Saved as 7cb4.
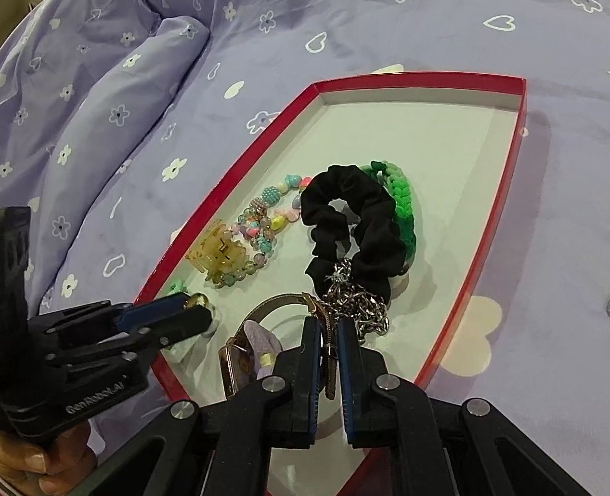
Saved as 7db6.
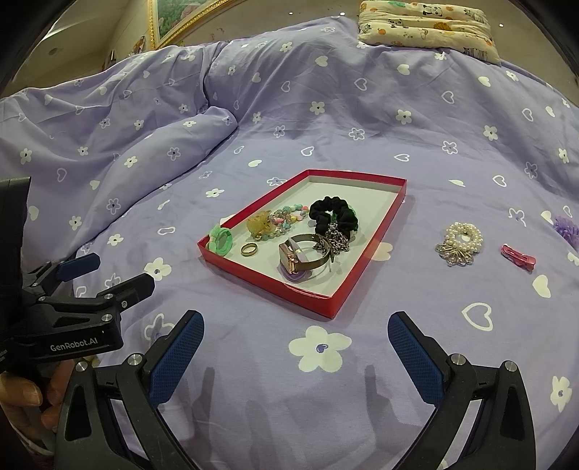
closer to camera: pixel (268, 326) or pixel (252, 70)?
pixel (268, 326)

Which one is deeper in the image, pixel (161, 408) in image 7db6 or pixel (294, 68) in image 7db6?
pixel (294, 68) in image 7db6

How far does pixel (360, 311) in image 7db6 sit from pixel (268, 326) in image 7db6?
82mm

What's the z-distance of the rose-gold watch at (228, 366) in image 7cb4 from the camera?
126mm

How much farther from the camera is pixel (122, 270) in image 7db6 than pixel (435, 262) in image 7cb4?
161mm

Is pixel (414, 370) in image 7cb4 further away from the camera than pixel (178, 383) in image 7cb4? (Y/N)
N

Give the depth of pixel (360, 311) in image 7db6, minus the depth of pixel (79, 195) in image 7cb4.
-259mm

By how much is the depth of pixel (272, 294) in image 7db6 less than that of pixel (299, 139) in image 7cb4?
43mm

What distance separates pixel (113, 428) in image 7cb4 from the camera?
158mm

